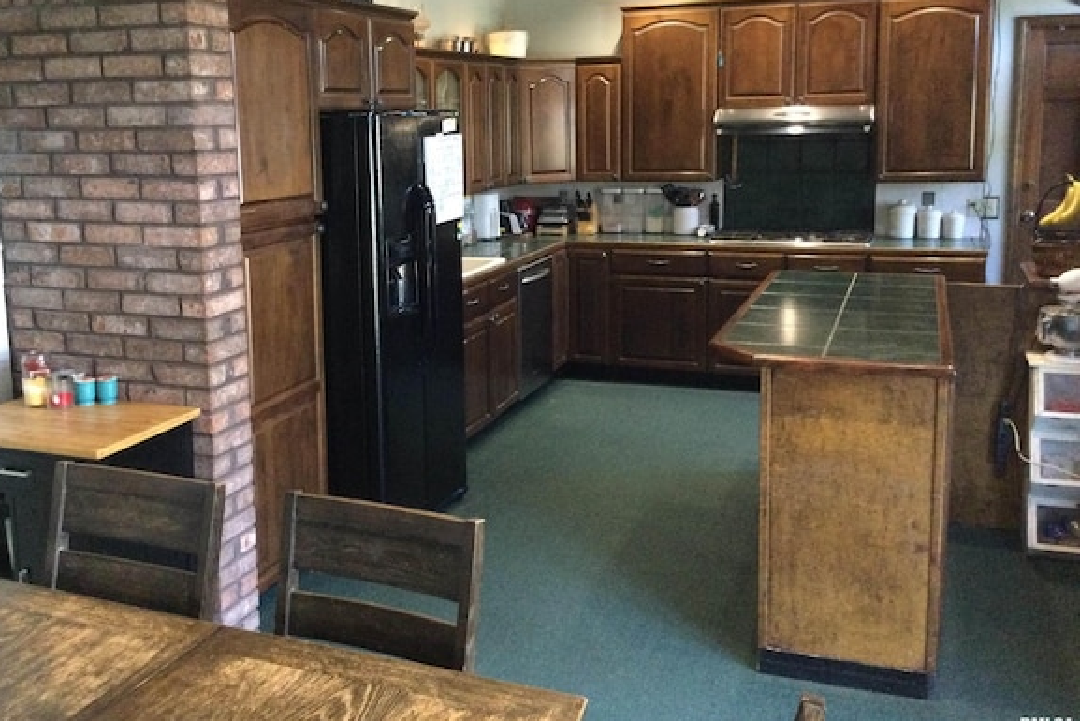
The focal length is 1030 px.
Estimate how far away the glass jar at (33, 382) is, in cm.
312.1
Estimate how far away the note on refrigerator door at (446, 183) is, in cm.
421.5
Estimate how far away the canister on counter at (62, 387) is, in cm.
311.7
